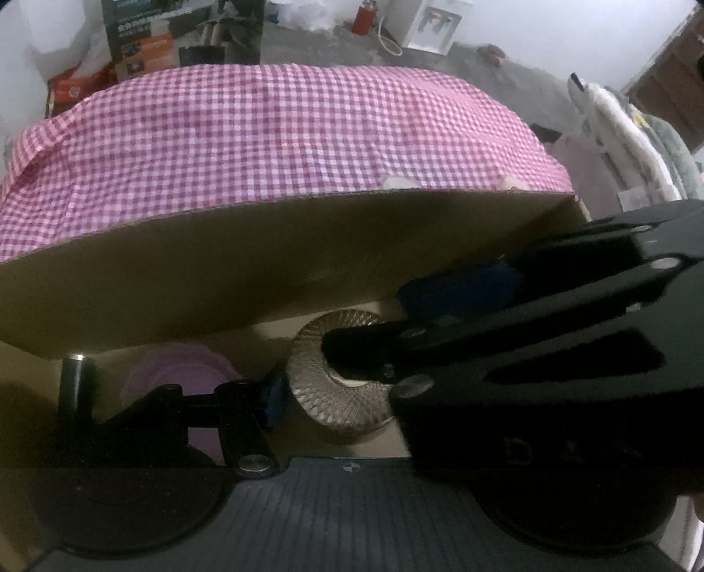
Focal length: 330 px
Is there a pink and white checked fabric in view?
Yes, there is a pink and white checked fabric.
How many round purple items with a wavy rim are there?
There is one.
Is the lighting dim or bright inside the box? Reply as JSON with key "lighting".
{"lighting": "dim"}
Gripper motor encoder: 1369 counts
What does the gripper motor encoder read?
1369 counts
depth of the spot at pixel x=313, y=392
The z-distance from the camera to the spot at pixel x=313, y=392 is 13 centimeters.
